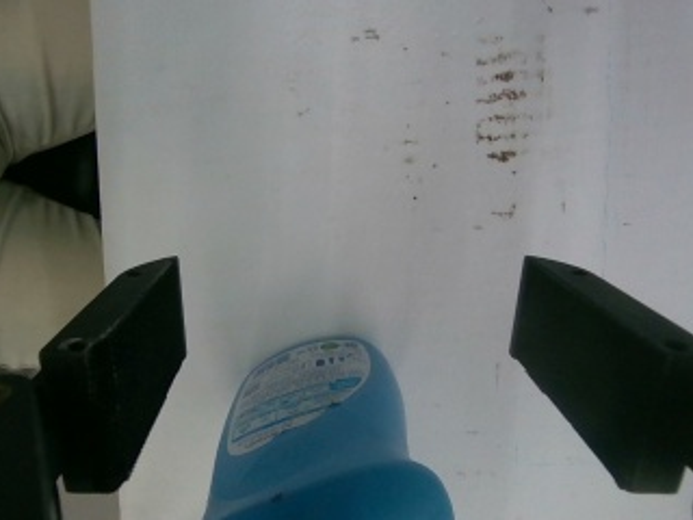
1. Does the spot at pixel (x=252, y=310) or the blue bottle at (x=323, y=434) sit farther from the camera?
the spot at pixel (x=252, y=310)
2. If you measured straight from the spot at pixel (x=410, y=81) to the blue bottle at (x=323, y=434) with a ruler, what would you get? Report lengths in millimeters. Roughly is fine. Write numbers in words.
two hundred three millimetres
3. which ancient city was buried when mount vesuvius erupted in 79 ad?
pompeii was buried by the eruption, along with nearby towns like herculaneum.
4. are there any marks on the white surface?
yes, some brownish ones
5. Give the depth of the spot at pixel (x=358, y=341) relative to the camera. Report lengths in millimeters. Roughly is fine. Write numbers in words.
two hundred seventy-seven millimetres
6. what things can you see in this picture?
there's a blue bottle with a label, a white surface with brown marks, two black gripper fingers, and what looks like beige fabric at the left edge.
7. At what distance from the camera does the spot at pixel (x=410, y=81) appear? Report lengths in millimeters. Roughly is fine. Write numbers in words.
two hundred seventy-five millimetres
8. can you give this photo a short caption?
a robot gripper's view of a blue plastic bottle on a marked white surface.
